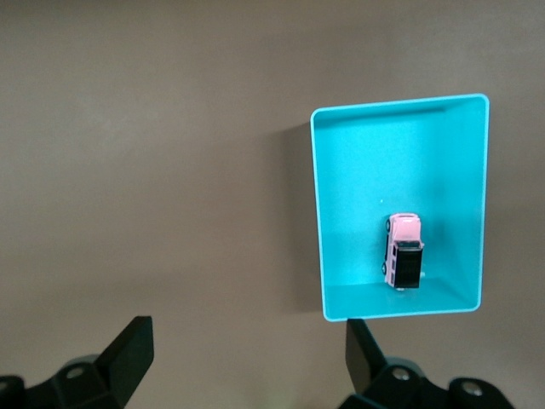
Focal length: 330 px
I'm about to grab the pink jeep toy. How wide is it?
A grasp on the pink jeep toy requires a jaw opening of about 58 millimetres.
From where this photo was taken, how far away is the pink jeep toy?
From where the picture was taken, the pink jeep toy is about 547 millimetres away.
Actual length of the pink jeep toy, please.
End to end, the pink jeep toy spans about 129 millimetres.
